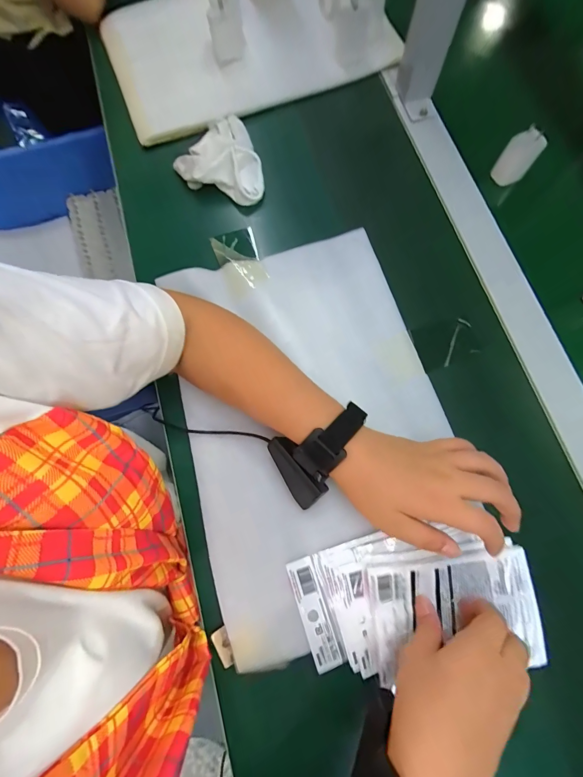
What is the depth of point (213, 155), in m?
0.418
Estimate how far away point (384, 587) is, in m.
0.289
